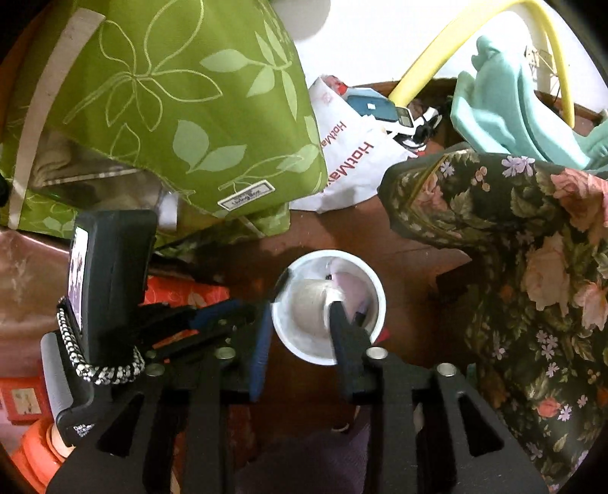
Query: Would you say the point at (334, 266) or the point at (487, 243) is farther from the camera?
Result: the point at (334, 266)
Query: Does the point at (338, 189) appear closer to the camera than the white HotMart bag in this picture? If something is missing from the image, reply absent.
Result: no
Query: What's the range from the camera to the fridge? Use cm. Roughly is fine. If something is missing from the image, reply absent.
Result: absent
